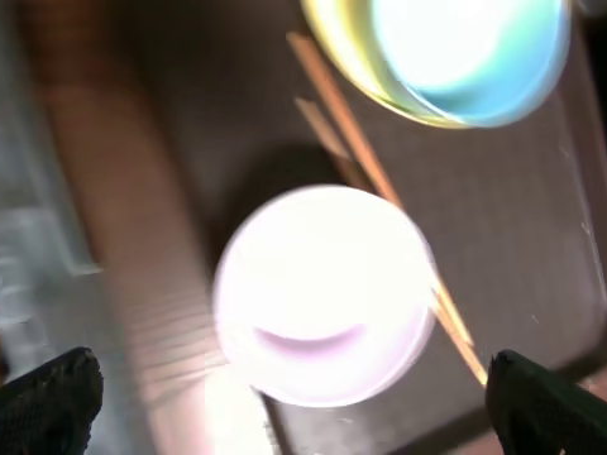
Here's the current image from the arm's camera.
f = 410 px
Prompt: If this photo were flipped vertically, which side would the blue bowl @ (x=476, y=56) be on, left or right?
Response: right

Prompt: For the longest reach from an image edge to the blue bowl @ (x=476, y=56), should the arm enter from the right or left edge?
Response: left

